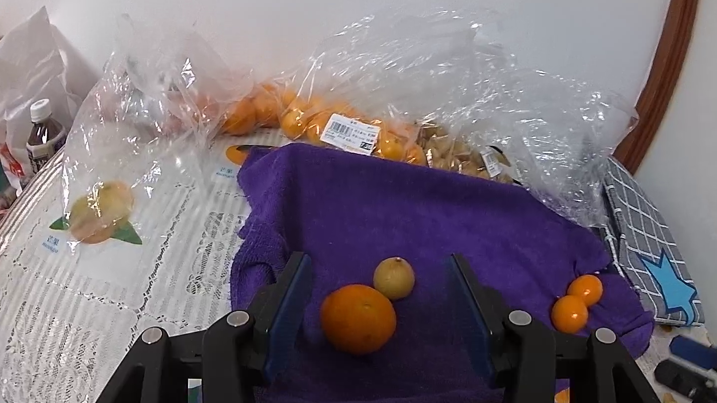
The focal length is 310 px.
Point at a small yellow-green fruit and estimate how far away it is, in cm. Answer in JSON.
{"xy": [395, 277], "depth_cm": 18.2}
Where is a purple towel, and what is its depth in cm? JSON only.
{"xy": [433, 219], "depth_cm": 28.3}
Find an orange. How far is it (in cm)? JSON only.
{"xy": [359, 318], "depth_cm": 14.3}
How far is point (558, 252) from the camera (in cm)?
28.7
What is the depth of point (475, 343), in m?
0.07
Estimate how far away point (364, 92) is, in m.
0.35
